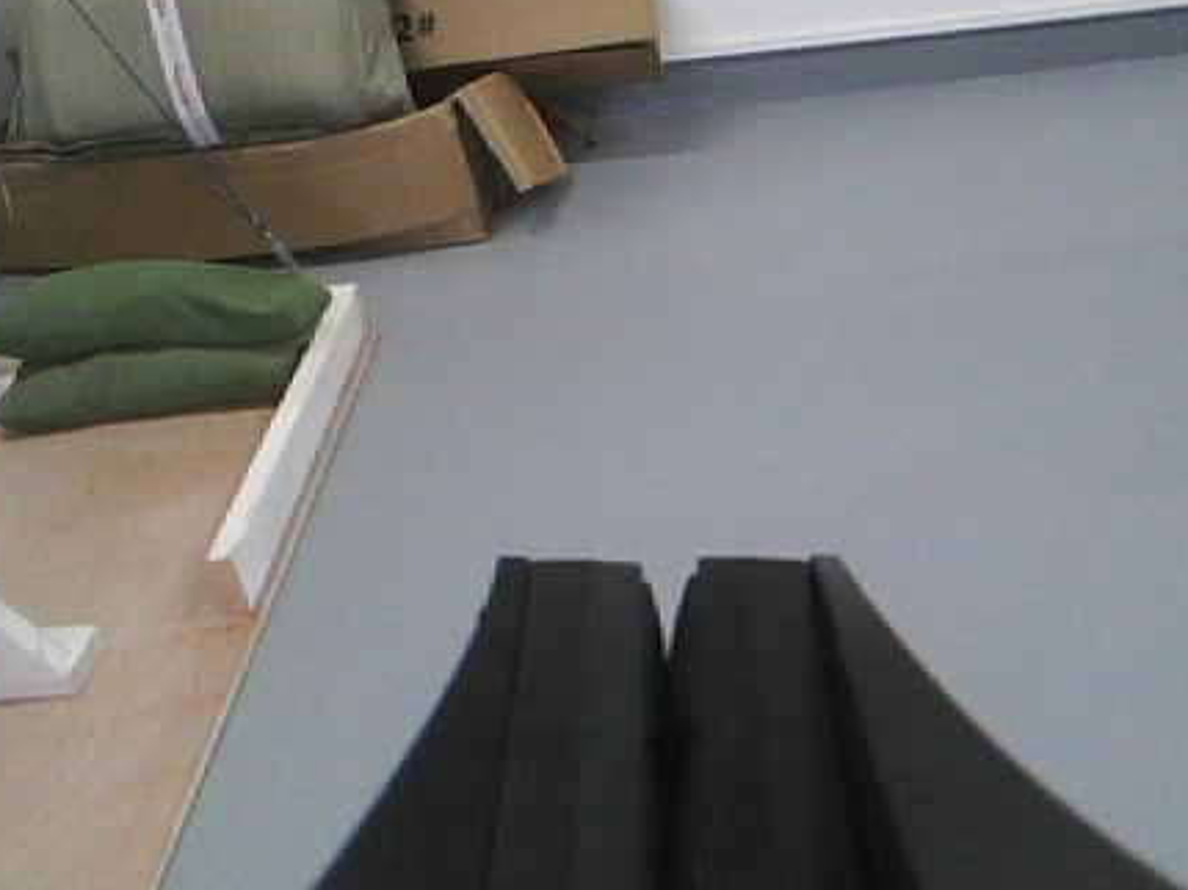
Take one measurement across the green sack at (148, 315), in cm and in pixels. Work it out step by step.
Physical size: about 12.4 cm
Edges: (145, 260), (151, 346)
Size in pixels = sqrt((151 - 145)^2 + (346 - 260)^2) = 86 px
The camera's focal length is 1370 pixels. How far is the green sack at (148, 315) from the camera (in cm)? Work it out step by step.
Distance = focal length * physical size / size in pixels = 1370 * 12.4 / 86 = 197.5 cm
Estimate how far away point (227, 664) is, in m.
1.474
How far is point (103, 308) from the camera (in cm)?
189.8
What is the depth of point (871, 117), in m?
2.682
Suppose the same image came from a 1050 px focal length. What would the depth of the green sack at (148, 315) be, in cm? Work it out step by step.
Distance = focal length * physical size / size in pixels = 1050 * 12.4 / 86 = 151.4 cm
